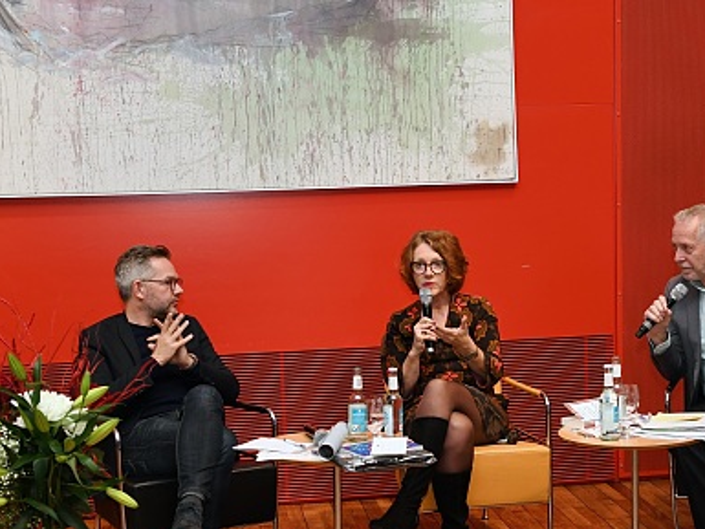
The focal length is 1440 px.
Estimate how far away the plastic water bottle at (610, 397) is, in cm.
539.8
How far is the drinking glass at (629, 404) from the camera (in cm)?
557.0
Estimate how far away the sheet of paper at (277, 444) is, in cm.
540.6
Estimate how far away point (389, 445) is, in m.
5.291
